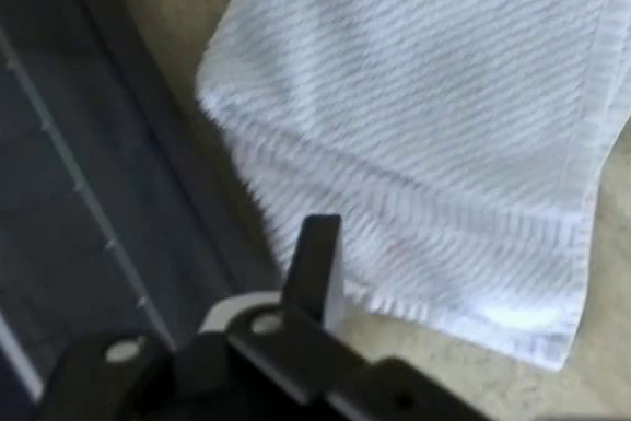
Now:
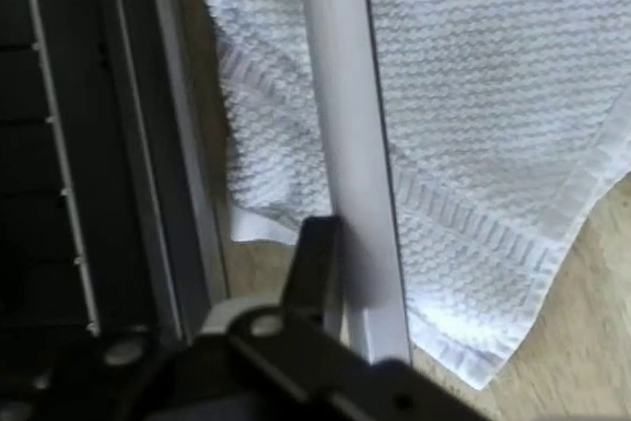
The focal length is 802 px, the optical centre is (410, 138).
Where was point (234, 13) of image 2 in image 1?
[230, 109]
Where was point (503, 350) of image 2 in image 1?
[568, 326]
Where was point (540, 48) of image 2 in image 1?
[502, 52]
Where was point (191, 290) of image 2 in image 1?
hidden
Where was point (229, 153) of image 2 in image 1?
[266, 231]
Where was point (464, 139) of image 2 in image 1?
[463, 153]
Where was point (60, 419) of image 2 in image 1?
on the gripper
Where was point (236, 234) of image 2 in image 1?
hidden
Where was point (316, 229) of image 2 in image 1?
on the gripper
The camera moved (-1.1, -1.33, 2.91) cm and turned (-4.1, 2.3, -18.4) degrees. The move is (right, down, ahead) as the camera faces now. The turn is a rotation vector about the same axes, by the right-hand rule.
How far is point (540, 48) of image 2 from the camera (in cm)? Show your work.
Same point in image 1: (502, 52)
Lens distortion: small
Without the rotation = (502, 52) rotated by (4.1, -2.3, 18.4) degrees = (502, 24)
Parallax in x = 502 - 540 = -38 px
Pixels from centre = 502 - 410 = 92 px
Depth = (focal length * move right - pixels from centre * move ahead) / parallax = (802 * (-1.1) - 92 * 2.91) / (-38) = (-882.2 - 267.72) / (-38) = -1149.92 / (-38) = 30.3 cm
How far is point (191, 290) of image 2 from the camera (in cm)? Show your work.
Same point in image 1: hidden, so can't triangulate
Depth by eye: about 30.4 cm
